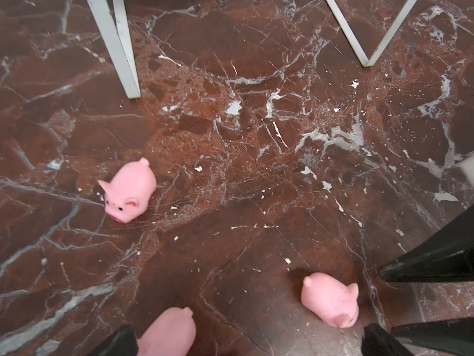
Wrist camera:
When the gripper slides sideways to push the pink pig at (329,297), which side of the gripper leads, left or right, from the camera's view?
Right.
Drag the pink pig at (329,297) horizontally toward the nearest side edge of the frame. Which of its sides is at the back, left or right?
Left.
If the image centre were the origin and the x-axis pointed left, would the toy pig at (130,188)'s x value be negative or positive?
Positive.
